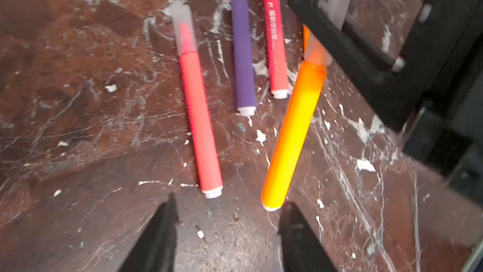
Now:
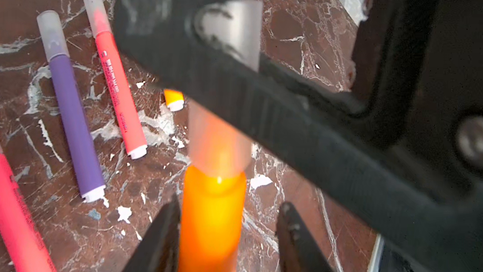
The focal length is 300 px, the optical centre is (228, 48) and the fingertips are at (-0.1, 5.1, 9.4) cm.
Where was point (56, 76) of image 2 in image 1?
[235, 10]
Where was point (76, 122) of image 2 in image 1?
[243, 52]
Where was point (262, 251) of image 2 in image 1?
[355, 223]
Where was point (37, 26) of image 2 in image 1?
out of view
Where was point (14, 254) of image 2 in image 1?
[193, 127]
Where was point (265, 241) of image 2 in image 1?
[359, 217]
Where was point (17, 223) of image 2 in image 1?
[199, 106]
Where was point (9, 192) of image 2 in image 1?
[199, 82]
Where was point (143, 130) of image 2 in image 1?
[285, 78]
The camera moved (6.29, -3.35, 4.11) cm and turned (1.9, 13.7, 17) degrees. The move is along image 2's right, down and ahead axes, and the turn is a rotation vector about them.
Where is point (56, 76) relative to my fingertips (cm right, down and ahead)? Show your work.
Same point in image 1: (235, 10)
Lens distortion: small
With the camera's turn undone = (235, 10) rotated by (-1.9, -13.7, -17) degrees = (153, 29)
Shift in x = 153 - 56 = 97 px
Pixels from centre = 153 - 228 = -75 px
Depth = (focal length * move right - pixels from centre * move ahead) / shift = (300 * 6.29 - (-75) * 4.11) / 97 = (1887 - (-308.25)) / 97 = 2195.25 / 97 = 22.6 cm
Right of the camera = (x - centre x) * depth / focal length = (56 - 228) * 22.6 / 300 = -13.0 cm
Down from the camera = (y - centre y) * depth / focal length = (76 - 48) * 22.6 / 300 = 2.1 cm
Offset = (right, down, depth) - fingertips = (-13.0, 2.1, 22.6) - (-0.1, 5.1, 9.4) = (-12.9, -3.0, 13.2) cm
Between the fingers? no
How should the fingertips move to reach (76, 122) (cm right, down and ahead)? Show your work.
Same point in image 1: (243, 52)
Lens distortion: small
With the camera's turn undone = (243, 52) rotated by (-1.9, -13.7, -17) degrees = (174, 68)
Shift in x = 174 - 76 = 98 px
Pixels from centre = 174 - 228 = -54 px
Depth = (focal length * move right - pixels from centre * move ahead) / shift = (300 * 6.29 - (-54) * 4.11) / 98 = (1887 - (-221.94)) / 98 = 2108.94 / 98 = 21.5 cm
Right of the camera ≈ -11.0 cm
Down from the camera ≈ 5.0 cm
Offset = (right, down, depth) - fingertips = (-11.0, 5.0, 21.5) - (-0.1, 5.1, 9.4) = (-10.9, -0.1, 12.1) cm
Between the fingers? no
